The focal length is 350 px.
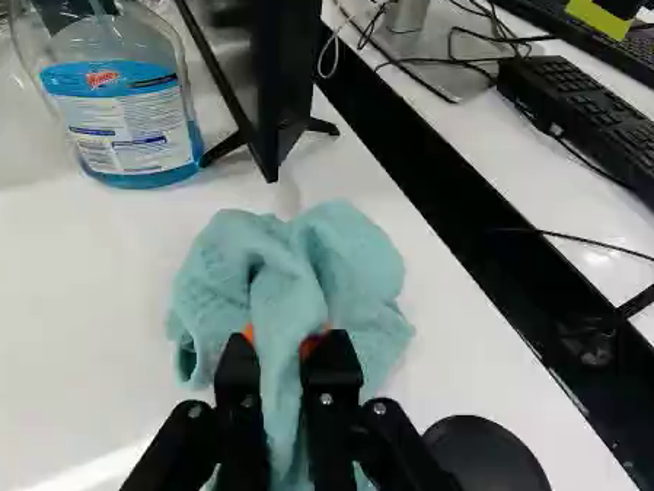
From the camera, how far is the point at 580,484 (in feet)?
0.751

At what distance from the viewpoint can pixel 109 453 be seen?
19.5 centimetres

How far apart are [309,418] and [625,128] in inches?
18.68

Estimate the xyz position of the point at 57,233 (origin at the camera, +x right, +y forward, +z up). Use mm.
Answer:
(-231, 276, 10)

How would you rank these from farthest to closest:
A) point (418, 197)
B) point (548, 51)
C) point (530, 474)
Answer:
point (548, 51), point (418, 197), point (530, 474)

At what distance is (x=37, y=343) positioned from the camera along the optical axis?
0.224 meters

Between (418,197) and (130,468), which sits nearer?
(130,468)

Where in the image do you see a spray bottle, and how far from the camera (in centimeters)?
(123, 96), 24.4 centimeters

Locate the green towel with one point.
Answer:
(354, 264)

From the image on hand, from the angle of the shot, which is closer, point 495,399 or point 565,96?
point 495,399

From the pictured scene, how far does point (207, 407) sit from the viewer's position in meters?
0.123

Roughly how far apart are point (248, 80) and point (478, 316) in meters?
0.250

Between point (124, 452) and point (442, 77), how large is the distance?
1.652 ft

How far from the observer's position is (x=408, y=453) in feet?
0.354

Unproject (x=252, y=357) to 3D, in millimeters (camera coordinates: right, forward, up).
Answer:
(-28, 129, -43)

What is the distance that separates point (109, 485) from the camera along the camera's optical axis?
0.187 metres

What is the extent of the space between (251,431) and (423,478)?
0.178 ft

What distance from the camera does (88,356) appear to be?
8.88 inches

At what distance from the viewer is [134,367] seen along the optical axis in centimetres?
22.6
